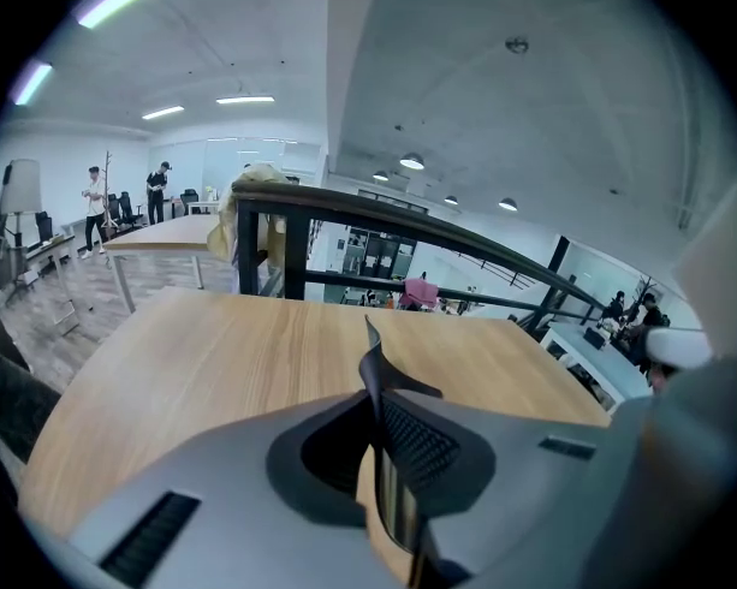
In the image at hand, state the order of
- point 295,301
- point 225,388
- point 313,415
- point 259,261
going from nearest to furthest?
point 313,415, point 225,388, point 295,301, point 259,261

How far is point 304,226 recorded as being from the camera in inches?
17.83

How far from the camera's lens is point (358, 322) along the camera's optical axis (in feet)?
1.333

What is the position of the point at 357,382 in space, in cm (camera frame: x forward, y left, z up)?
(25.9, 1.7, -13.5)

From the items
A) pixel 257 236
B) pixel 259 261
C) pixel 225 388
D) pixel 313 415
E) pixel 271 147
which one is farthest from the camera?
pixel 271 147

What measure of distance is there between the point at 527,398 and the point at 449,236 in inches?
19.02

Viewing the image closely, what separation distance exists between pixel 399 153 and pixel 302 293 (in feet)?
18.343

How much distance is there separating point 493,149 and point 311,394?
5075 millimetres

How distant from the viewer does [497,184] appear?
13.129 ft

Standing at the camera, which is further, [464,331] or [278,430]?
[464,331]

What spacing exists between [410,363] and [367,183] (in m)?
6.508

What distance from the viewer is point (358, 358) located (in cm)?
30.5

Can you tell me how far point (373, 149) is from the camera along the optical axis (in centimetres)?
439.2

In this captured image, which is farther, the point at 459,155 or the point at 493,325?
the point at 459,155

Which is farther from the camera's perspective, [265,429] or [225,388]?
[225,388]

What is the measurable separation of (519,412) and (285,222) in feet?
2.243

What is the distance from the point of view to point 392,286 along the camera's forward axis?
598 millimetres

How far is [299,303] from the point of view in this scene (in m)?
0.418

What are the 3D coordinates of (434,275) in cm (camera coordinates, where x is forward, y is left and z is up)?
(682.5, -257.9, 74.0)

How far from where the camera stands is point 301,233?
46.2 centimetres

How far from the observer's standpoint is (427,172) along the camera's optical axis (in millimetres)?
4967

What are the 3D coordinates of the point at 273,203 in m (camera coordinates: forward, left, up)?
(0.400, 0.237, 0.229)

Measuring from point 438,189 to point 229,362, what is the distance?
7.121 meters
